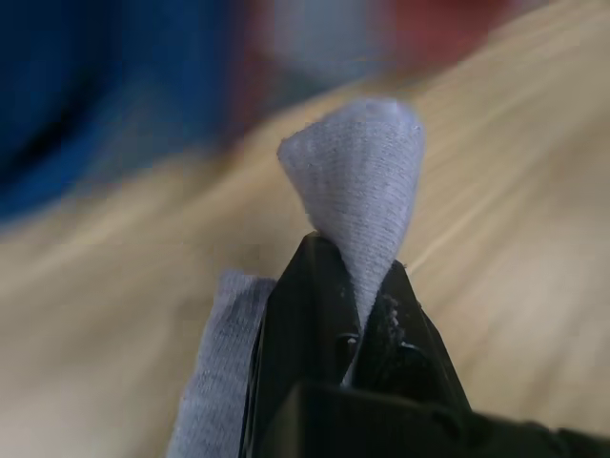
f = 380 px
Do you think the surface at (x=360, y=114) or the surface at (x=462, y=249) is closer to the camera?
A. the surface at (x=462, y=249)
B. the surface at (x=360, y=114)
B
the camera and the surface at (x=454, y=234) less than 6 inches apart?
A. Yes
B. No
B
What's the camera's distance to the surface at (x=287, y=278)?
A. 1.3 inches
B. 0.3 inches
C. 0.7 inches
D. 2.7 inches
D
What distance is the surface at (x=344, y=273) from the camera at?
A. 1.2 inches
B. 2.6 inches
B
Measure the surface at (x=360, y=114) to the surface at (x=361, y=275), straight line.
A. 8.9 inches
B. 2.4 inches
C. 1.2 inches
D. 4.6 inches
C
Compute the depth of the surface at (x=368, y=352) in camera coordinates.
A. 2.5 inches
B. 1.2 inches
A
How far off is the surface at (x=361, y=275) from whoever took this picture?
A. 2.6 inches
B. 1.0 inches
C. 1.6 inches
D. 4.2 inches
A
